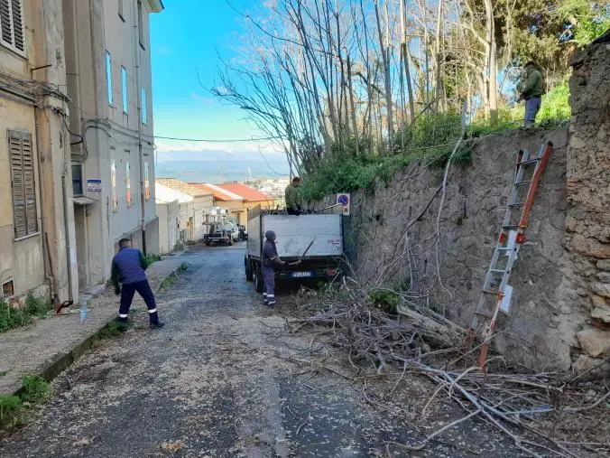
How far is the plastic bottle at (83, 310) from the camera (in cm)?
837.5
